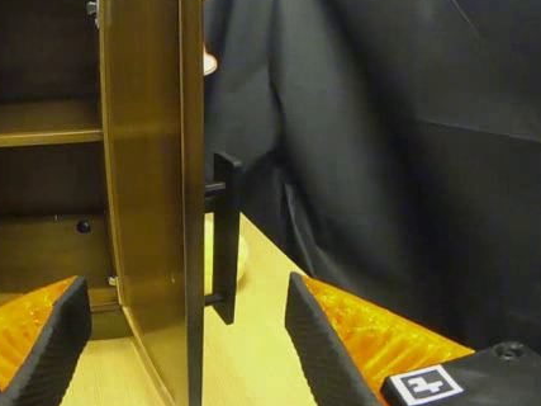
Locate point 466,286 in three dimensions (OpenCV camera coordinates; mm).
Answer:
(467, 244, 879)

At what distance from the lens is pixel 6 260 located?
0.599m

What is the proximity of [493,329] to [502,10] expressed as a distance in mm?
766

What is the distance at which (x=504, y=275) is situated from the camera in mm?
789

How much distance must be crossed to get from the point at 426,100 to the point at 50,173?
2.721 feet

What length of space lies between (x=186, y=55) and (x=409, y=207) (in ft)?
2.993

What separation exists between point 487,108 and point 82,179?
858mm

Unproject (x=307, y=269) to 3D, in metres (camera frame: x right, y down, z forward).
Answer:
(0.118, 0.235, 1.251)

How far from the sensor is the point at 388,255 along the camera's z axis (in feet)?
3.460

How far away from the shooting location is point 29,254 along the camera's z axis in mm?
633

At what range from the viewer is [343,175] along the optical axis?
109.5 cm

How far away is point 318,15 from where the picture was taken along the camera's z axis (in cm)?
102.0

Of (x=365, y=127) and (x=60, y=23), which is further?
(x=365, y=127)

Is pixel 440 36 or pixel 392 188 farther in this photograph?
pixel 392 188

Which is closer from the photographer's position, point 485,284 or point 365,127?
point 485,284

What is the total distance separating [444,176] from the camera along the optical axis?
85.4cm

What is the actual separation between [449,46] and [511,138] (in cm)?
24.8

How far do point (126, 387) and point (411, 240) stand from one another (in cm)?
75.8

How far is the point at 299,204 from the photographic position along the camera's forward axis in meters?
1.248

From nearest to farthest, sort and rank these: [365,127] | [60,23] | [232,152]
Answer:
1. [60,23]
2. [365,127]
3. [232,152]

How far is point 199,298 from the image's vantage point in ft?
0.729

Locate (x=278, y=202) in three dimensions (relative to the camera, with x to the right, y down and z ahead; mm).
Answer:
(26, -1, 1331)

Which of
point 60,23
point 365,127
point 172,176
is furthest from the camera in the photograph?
point 365,127
